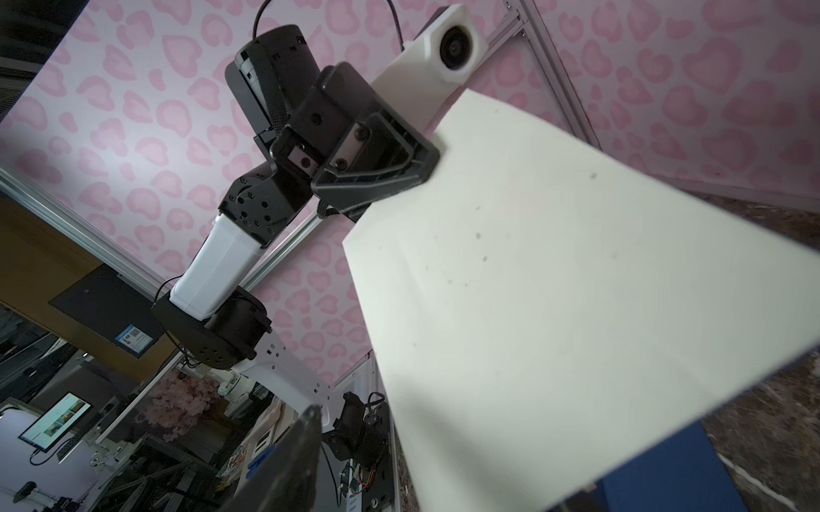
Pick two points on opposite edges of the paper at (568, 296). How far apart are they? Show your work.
Real size ≈ 12.4 cm
Edges: (453, 106), (656, 442)
Size in pixels = √((656 - 453)² + (442 - 106)²) = 393 px
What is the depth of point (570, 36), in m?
0.56
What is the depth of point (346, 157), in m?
0.16
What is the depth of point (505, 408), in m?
0.06
